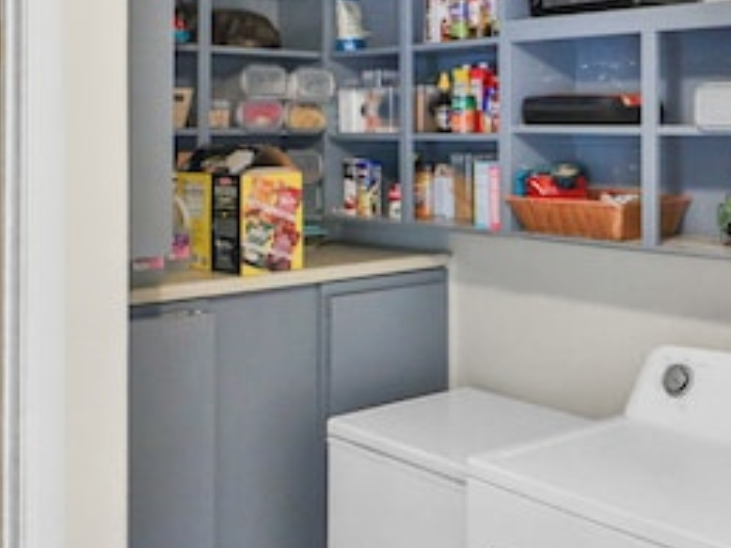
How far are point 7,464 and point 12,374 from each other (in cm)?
16

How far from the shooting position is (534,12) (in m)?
3.01

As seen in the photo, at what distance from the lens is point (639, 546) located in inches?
79.6

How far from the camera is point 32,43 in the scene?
201cm

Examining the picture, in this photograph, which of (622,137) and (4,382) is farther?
(622,137)

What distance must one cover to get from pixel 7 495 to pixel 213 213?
1.25m

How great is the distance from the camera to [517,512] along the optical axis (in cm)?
228

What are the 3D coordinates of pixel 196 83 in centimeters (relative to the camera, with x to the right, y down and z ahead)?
(-50, -57, 357)

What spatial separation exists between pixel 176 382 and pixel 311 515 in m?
0.61

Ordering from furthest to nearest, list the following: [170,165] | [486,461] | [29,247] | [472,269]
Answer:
[472,269]
[170,165]
[486,461]
[29,247]

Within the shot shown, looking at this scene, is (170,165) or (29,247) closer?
(29,247)

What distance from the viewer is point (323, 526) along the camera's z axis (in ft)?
10.8

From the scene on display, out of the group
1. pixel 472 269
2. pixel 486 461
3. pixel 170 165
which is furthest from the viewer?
pixel 472 269

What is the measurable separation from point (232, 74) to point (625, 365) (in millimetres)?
1581

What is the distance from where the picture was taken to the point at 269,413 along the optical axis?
317 cm

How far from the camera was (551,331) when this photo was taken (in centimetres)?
329

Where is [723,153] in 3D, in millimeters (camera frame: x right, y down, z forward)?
(889, -298, 2807)

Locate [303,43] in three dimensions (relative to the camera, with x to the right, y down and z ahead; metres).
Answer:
(-0.20, -0.76, 3.91)

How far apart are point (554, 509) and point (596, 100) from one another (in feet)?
3.62

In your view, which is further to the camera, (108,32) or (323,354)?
(323,354)

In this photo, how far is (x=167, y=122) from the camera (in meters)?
2.82

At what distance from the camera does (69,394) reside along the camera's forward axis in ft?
6.82

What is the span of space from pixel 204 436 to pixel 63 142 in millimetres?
1164
